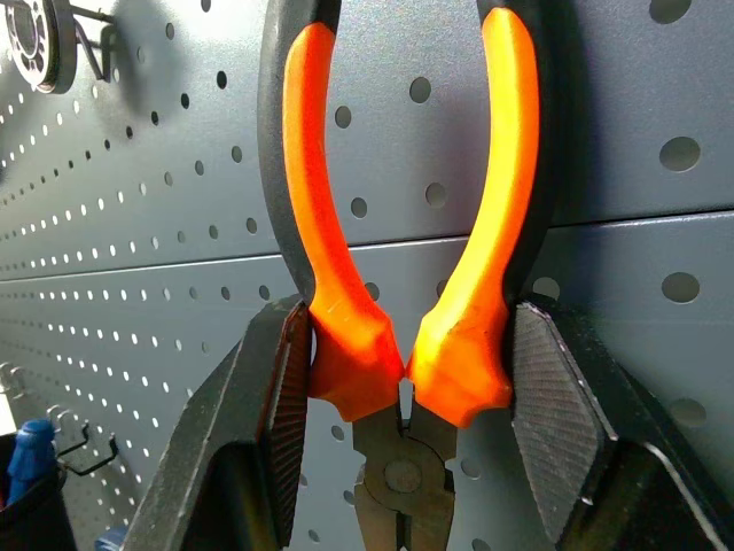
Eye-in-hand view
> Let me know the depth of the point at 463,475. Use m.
0.120 meters
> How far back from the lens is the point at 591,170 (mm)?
86 millimeters
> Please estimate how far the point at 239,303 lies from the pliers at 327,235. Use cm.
10.2 centimeters
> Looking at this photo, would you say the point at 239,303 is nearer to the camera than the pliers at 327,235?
no
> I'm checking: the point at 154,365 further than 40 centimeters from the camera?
no
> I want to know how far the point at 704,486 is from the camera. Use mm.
54 millimeters
